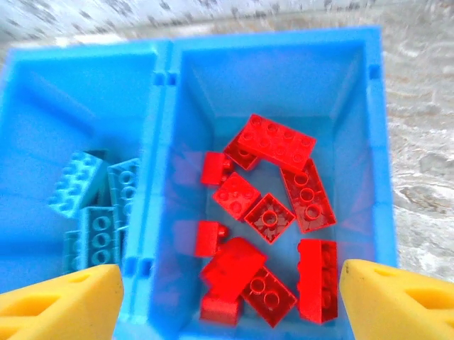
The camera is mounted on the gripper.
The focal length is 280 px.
1. Find a blue bin. Give the pixel, then the depth in meters.
x=162, y=142, 0.193 metres
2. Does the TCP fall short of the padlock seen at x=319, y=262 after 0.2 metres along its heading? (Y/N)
can't see any padlock
